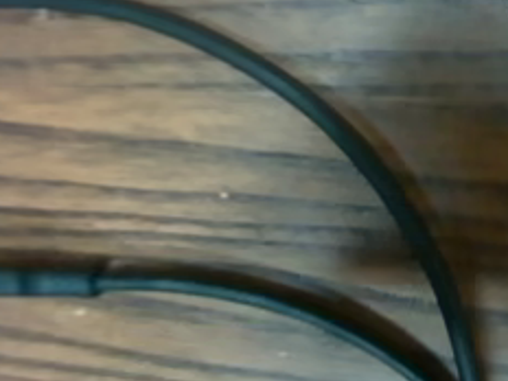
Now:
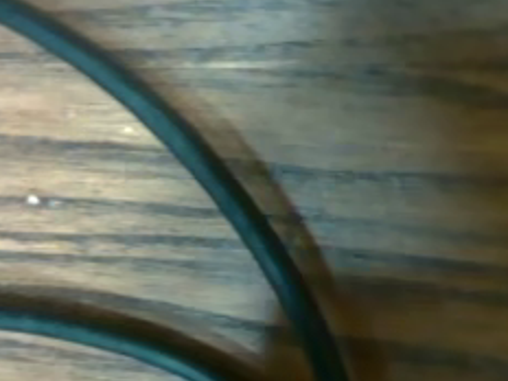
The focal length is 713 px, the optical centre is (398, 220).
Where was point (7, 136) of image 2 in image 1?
[207, 146]
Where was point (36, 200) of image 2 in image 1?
[226, 195]
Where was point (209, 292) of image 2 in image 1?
[359, 270]
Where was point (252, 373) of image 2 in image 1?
[393, 335]
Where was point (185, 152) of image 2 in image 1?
[362, 162]
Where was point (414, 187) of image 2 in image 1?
out of view
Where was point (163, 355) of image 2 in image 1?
[319, 319]
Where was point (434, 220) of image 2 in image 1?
out of view
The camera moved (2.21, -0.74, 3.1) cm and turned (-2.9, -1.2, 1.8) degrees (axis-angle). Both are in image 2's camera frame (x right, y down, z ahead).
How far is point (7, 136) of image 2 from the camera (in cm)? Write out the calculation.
In image 1: (207, 146)
Lens distortion: small
Without the rotation = (207, 146) rotated by (2.9, 1.2, -1.8) degrees = (219, 116)
Parallax in x = 219 − 7 = 212 px
Pixels from centre = 219 − 398 = -179 px
Depth = (focal length × move right − pixels from centre × move ahead) / parallax = (713 × 2.21 − (-179) × 3.1) / 212 = (1575.73 − (-554.9)) / 212 = 2130.63 / 212 = 10.1 cm
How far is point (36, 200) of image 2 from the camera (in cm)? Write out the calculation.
In image 1: (226, 195)
Lens distortion: small
Without the rotation = (226, 195) rotated by (2.9, 1.2, -1.8) degrees = (240, 164)
Parallax in x = 240 − 36 = 204 px
Pixels from centre = 240 − 398 = -158 px
Depth = (focal length × move right − pixels from centre × move ahead) / parallax = (713 × 2.21 − (-158) × 3.1) / 204 = (1575.73 − (-489.8)) / 204 = 2065.53 / 204 = 10.1 cm
